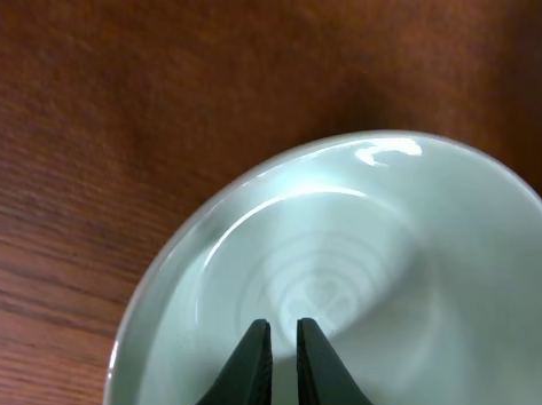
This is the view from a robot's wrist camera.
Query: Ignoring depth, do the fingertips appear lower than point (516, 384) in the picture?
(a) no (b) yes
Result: (a) no
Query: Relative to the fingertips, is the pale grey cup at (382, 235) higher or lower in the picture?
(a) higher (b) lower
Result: (a) higher
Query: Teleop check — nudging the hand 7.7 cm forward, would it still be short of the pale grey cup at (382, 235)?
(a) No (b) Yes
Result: (a) No
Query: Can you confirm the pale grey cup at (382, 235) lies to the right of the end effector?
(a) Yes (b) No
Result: (a) Yes
